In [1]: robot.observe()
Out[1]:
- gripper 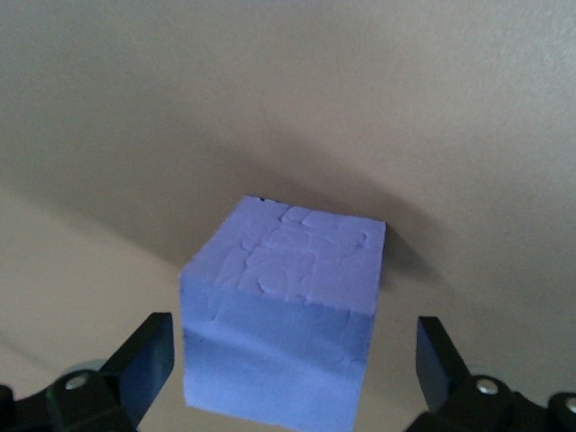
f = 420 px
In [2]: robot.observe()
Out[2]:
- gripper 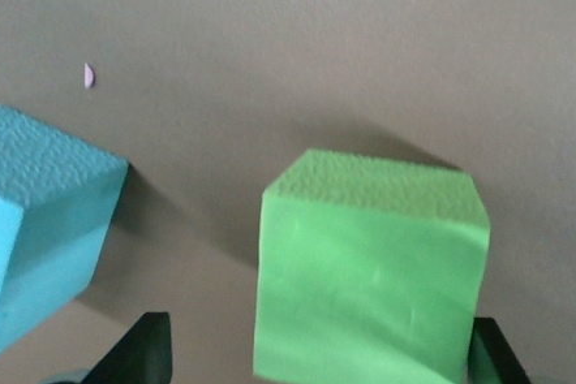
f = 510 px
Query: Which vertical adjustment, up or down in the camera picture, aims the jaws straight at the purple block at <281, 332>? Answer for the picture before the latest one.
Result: Up in the wrist-cam view.
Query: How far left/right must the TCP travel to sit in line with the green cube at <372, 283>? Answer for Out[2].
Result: Something like 1.6cm to the right.
